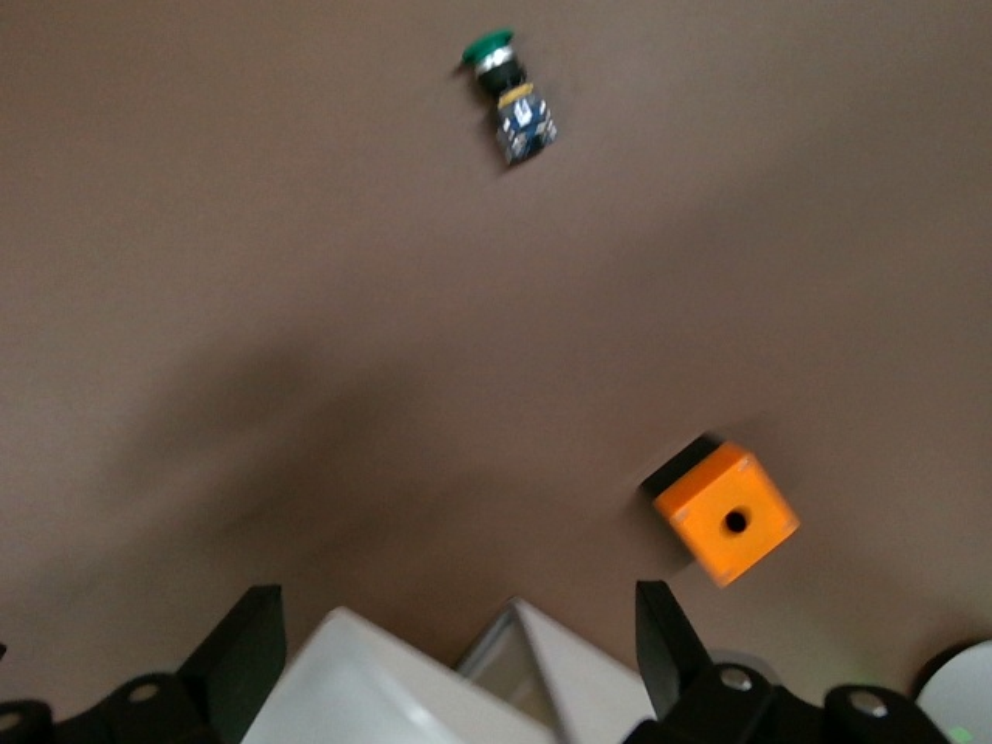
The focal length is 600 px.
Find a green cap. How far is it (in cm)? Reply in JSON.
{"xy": [498, 39], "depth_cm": 38.9}
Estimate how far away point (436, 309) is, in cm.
44.5
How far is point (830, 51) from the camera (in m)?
0.453
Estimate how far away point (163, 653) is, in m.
0.462
